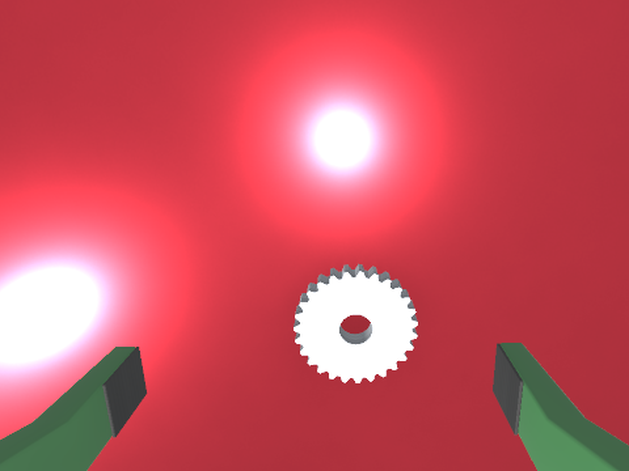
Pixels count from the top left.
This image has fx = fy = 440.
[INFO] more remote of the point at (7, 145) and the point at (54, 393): the point at (54, 393)
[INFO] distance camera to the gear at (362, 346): 0.159 m
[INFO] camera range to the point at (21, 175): 0.156 m
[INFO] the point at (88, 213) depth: 0.158 m
